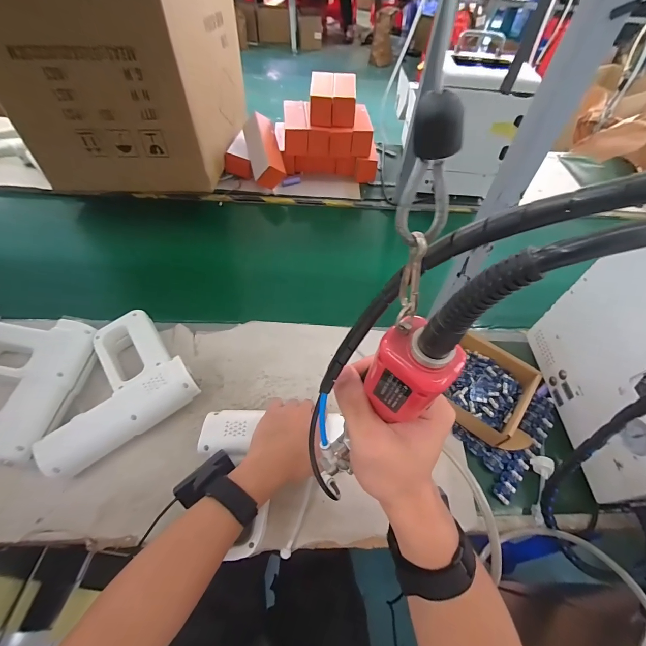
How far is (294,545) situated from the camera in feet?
1.376

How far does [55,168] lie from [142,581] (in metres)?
0.964

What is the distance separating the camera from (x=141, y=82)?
69.8cm

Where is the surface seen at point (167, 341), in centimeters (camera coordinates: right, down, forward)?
(-27.4, 3.5, 59.3)

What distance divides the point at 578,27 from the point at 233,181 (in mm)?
832

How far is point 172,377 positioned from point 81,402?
164mm

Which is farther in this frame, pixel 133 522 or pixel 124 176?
pixel 124 176

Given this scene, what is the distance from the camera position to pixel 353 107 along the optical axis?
2.791 feet

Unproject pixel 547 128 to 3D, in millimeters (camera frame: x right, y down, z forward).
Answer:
(226, -194, 328)

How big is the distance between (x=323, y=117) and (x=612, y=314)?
2.523 ft

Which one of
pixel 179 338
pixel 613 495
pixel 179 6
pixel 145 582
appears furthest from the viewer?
pixel 179 6

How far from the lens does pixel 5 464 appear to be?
0.446 meters

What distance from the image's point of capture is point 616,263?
1.437ft

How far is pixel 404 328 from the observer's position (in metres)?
0.159

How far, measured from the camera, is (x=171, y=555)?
317 mm

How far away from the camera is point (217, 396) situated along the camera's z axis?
54.4 centimetres

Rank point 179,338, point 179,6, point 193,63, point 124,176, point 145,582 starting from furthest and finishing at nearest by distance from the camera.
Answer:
point 124,176 → point 193,63 → point 179,6 → point 179,338 → point 145,582

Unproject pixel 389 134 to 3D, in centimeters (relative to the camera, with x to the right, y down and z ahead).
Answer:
(25.5, -71.0, 126.9)

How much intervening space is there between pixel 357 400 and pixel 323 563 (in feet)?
1.779

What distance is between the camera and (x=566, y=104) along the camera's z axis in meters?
0.311

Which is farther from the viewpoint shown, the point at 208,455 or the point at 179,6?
the point at 179,6

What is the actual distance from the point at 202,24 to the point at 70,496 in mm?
962

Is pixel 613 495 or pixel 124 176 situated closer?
pixel 613 495
